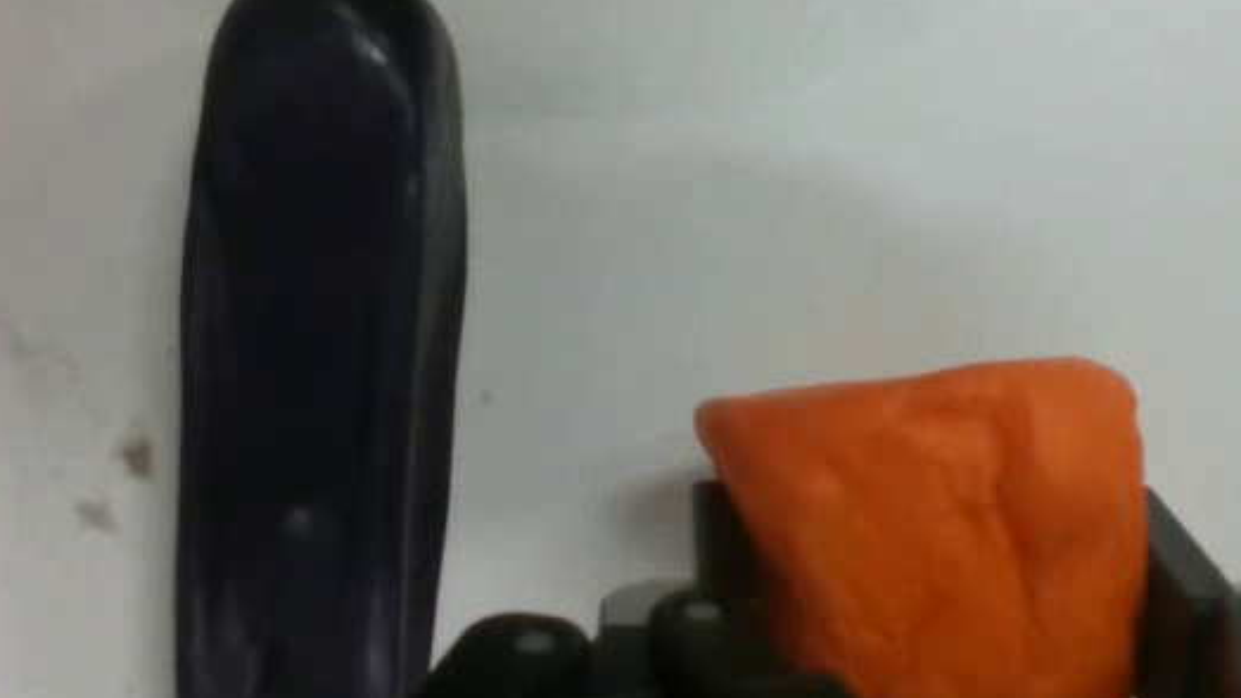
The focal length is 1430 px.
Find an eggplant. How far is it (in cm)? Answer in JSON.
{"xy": [314, 435], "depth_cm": 21.3}
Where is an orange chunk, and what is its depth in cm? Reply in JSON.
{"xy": [943, 544], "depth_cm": 14.9}
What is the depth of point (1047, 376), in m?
0.158
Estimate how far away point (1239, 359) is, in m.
0.254
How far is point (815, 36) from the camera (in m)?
0.259
